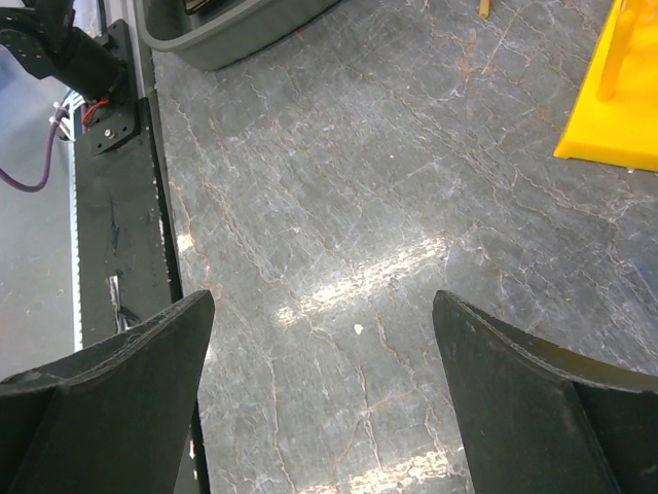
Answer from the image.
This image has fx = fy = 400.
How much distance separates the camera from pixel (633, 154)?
9.5 in
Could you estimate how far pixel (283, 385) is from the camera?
11.9 in
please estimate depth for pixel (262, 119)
15.2 in
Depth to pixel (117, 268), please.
16.0 in
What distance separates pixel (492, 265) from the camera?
10.5 in
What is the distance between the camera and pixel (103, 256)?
16.5 in
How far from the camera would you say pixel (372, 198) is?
12.4 in
